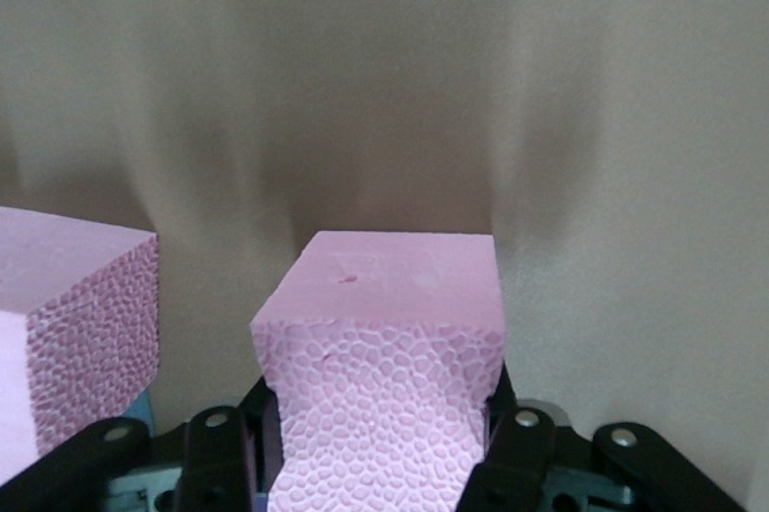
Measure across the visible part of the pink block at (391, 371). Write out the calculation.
Real size ≈ 5.6 cm
Opposite edges: (262, 371), (499, 371)
Size in the image = 499 - 262 = 237 px
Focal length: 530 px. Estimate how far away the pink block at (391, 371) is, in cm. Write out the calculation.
Depth = focal length × real size / size in the image = 530 × 5.6 / 237 = 12.5 cm
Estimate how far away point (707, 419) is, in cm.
19.2
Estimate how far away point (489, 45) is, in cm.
16.0
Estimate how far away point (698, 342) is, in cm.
18.4
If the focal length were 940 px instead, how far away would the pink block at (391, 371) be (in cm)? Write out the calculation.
Depth = focal length × real size / size in the image = 940 × 5.6 / 237 = 22.2 cm
